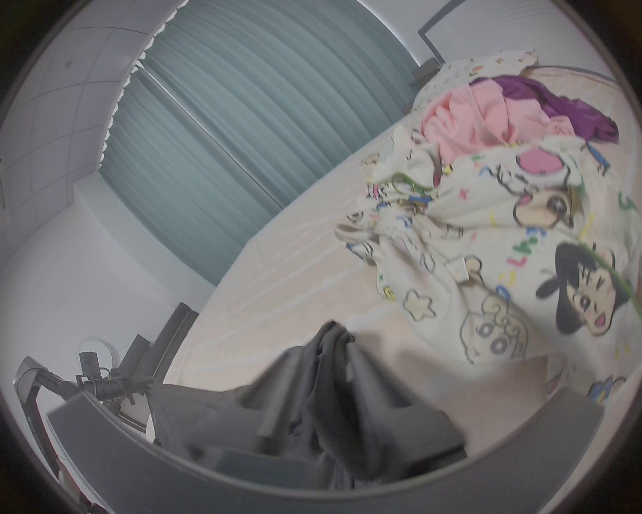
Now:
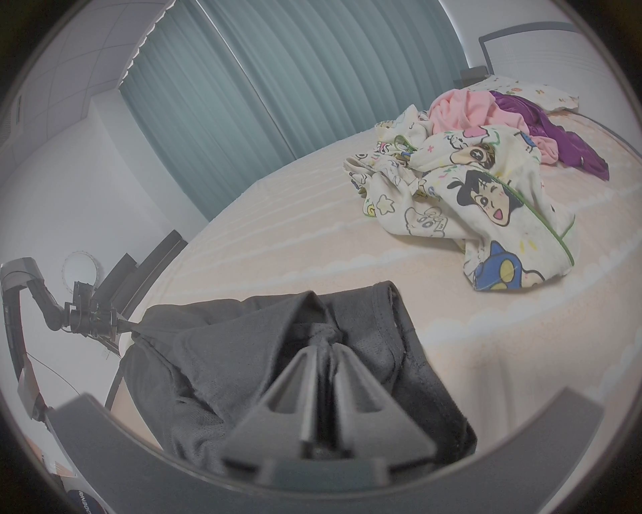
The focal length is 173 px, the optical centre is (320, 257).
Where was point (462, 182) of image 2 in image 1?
[555, 275]
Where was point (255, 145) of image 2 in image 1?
[240, 204]
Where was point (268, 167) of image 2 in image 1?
[258, 222]
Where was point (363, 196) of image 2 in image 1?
[372, 267]
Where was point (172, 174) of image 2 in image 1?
[167, 248]
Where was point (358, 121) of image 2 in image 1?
[332, 155]
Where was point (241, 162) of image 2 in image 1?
[230, 223]
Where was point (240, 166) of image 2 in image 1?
[231, 228]
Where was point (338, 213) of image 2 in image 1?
[345, 297]
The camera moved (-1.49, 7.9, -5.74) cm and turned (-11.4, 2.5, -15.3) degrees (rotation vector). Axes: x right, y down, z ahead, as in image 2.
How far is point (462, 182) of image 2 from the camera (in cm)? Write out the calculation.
Same point in image 1: (555, 275)
Lens distortion: too large to triangulate
Depth by eye ≈ 9.8 cm
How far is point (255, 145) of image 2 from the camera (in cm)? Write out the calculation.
Same point in image 1: (240, 204)
Lens distortion: too large to triangulate
Depth by eye ≈ 149.0 cm
